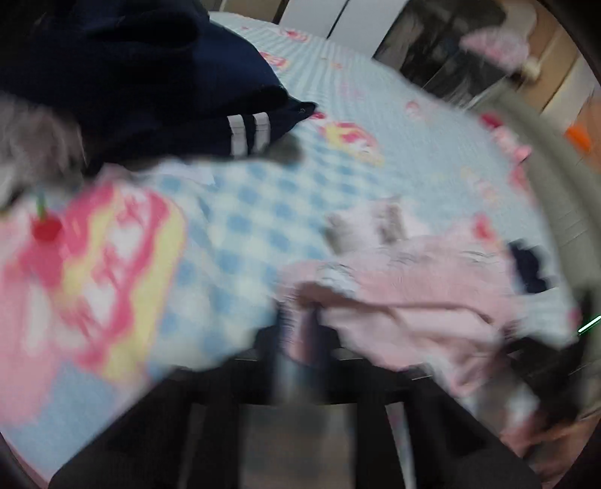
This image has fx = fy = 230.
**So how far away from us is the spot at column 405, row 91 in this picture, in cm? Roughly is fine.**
approx. 71 cm

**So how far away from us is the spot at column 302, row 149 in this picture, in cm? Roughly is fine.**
approx. 22 cm

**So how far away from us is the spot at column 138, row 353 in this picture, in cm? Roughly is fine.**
approx. 9 cm

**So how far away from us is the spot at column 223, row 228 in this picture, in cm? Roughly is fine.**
approx. 15 cm

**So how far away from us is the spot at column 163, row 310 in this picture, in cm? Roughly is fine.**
approx. 10 cm

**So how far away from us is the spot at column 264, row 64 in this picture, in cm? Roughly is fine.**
approx. 17 cm

